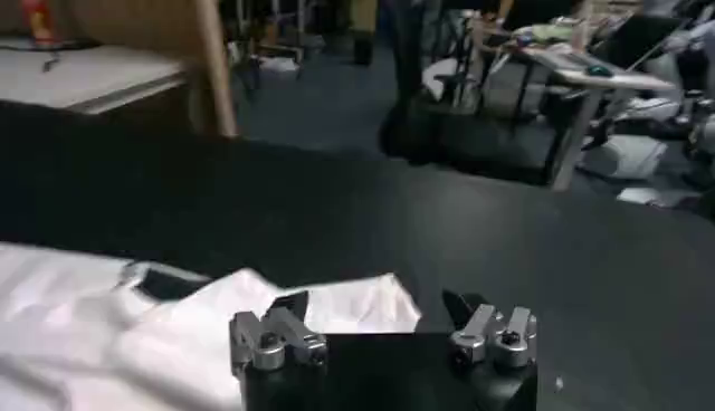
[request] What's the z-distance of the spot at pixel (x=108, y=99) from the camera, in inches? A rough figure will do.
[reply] About 35 inches from the camera.
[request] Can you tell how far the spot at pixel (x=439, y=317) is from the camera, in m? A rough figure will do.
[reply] The camera is 0.33 metres from the spot at pixel (x=439, y=317).
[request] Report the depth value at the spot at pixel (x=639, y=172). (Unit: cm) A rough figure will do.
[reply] Looks like 250 centimetres.
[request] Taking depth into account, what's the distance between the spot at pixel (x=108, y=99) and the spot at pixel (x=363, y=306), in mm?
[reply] Best guess: 919 millimetres.
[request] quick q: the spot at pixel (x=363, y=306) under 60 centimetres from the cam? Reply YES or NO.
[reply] YES
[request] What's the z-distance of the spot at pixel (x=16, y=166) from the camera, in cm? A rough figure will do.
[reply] It's roughly 52 centimetres from the lens.
